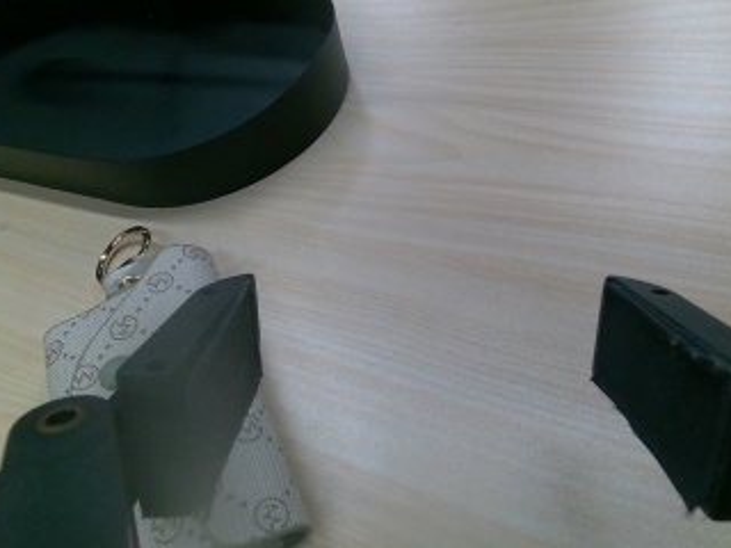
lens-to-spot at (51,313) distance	0.207 m
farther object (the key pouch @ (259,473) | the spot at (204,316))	The key pouch @ (259,473)
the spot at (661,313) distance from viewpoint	0.080 m
